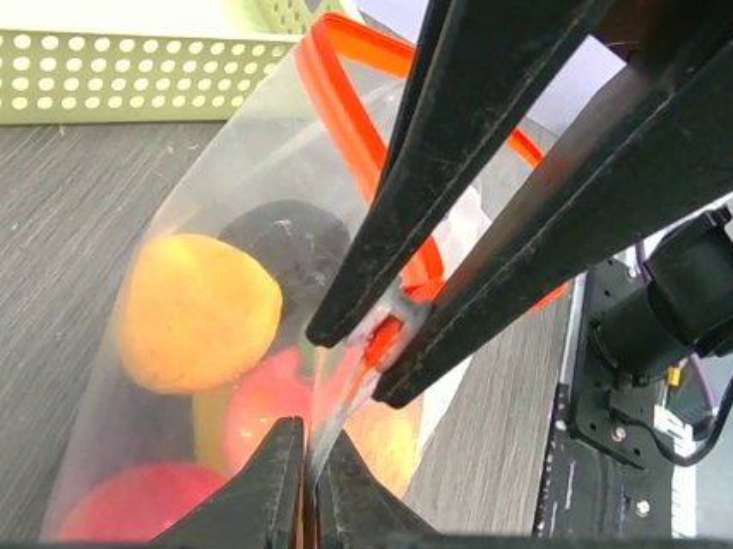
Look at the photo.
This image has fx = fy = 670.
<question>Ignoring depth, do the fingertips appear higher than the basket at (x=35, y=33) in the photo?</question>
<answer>no</answer>
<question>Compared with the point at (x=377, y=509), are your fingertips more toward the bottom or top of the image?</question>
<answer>top</answer>
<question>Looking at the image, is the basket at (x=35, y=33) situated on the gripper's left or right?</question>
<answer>left</answer>
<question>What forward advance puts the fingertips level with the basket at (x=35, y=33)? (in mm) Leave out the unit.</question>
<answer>289</answer>
